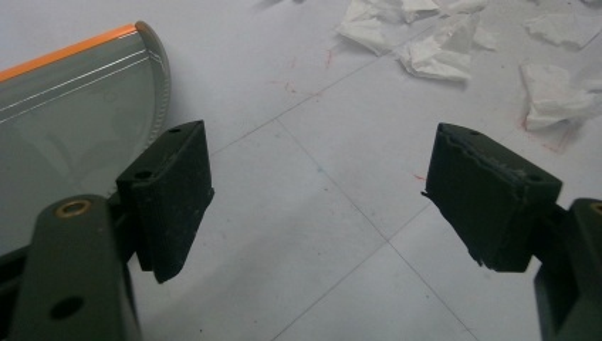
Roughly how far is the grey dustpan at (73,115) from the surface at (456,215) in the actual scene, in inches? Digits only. 8.1
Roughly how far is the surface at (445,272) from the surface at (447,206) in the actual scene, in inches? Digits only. 2.4
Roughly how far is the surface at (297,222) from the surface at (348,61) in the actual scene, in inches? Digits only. 4.6
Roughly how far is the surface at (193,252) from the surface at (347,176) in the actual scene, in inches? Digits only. 3.4
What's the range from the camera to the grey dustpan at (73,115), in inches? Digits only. 7.0
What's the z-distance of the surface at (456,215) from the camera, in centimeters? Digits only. 9.5
